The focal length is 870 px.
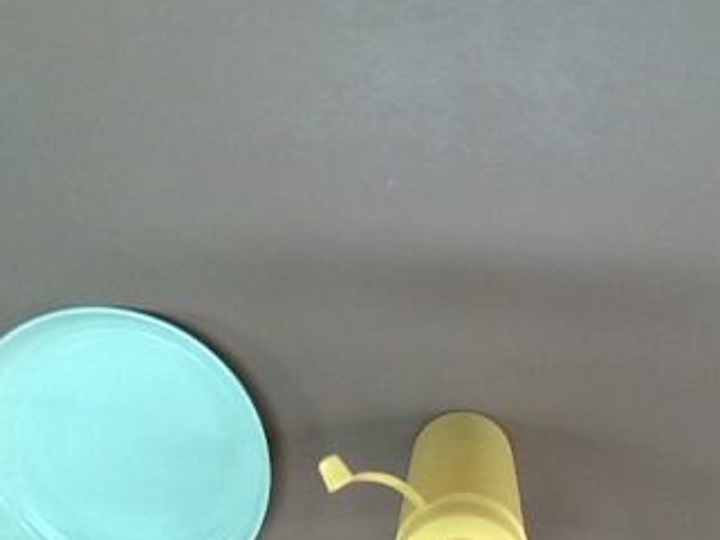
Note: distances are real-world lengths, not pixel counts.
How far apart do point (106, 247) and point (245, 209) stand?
0.090 m

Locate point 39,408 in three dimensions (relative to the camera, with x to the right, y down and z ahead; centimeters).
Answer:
(-20.0, 8.9, 56.8)

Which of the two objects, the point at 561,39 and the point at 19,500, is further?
the point at 19,500

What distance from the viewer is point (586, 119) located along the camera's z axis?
0.503 meters

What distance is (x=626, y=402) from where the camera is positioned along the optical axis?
51.8cm

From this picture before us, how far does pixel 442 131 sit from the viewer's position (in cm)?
51.6

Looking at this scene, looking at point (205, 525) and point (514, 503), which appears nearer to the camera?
point (514, 503)

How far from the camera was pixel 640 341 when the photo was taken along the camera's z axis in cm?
51.2

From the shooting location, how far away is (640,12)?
0.491m

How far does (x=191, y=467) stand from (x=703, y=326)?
33.2 centimetres

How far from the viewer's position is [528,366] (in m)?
0.525

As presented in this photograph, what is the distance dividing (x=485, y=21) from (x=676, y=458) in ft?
0.941

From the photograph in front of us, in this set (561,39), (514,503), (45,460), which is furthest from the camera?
(45,460)

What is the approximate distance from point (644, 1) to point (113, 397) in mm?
397

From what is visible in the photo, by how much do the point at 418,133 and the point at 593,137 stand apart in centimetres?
10.2

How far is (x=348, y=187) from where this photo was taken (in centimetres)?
52.9

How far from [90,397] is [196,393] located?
0.067 metres

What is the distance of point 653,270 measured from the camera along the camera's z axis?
50.6cm

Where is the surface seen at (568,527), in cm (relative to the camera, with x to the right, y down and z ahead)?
(13.3, 16.5, 53.3)

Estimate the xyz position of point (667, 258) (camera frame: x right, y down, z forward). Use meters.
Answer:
(0.183, -0.008, 0.504)

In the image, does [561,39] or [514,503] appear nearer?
[514,503]

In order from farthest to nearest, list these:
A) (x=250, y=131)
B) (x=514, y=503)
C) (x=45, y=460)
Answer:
(x=45, y=460), (x=250, y=131), (x=514, y=503)

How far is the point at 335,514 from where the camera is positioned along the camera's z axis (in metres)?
0.556
